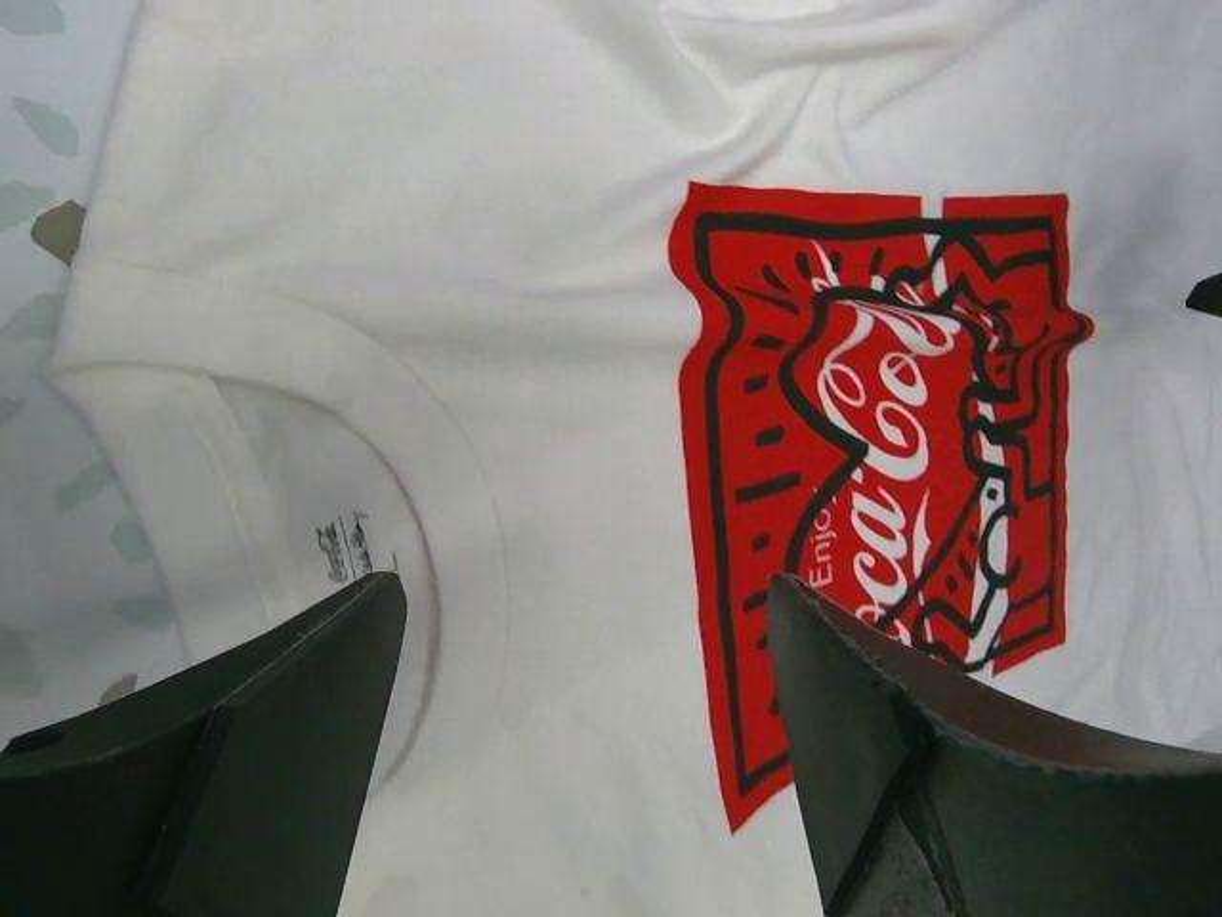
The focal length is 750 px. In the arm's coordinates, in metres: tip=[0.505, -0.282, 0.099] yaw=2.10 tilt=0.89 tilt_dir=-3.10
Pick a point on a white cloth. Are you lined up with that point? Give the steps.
White cloth: at (384, 220)
Where the gripper would land, going straight down: (447, 526)
Error right in the image ~ -0.017 m
Error up in the image ~ 0.086 m
Image right, in the arm's axes = (cos(yaw), sin(yaw)) = (cos(2.10), sin(2.10)) = (-0.505, 0.863)
Image up, in the arm's axes = (-sin(yaw), cos(yaw)) = (-0.863, -0.505)
Move = error right * image right + error up * image up = -0.017 * (-0.505, 0.863) + 0.086 * (-0.863, -0.505) = (-0.066, -0.058) m
Goal = tip + move = (0.505, -0.282) + (-0.066, -0.058) = (0.439, -0.340) m
Distance to move = sqrt((-0.066)**2 + (-0.058)**2) = 0.088 m
Lined up (within 0.02 m)? 0.088 >= 0.02, so no
